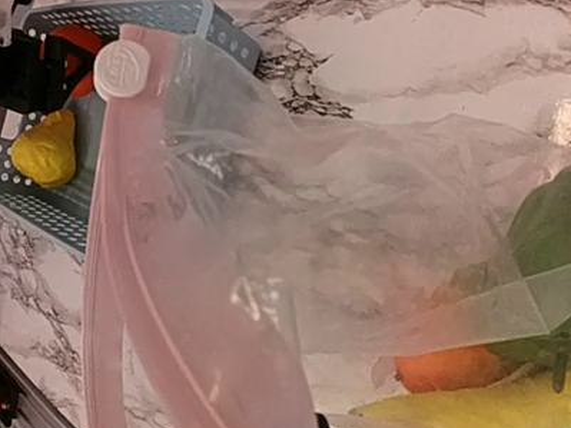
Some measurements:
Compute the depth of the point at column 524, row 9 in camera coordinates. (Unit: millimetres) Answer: approx. 288 mm
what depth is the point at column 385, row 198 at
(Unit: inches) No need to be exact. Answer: approx. 13 in
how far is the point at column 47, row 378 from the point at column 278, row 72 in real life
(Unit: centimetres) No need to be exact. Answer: approx. 42 cm
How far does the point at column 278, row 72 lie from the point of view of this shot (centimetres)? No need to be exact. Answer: approx. 38 cm
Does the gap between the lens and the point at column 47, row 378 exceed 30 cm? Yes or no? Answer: yes
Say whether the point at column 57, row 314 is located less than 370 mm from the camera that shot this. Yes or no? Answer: no
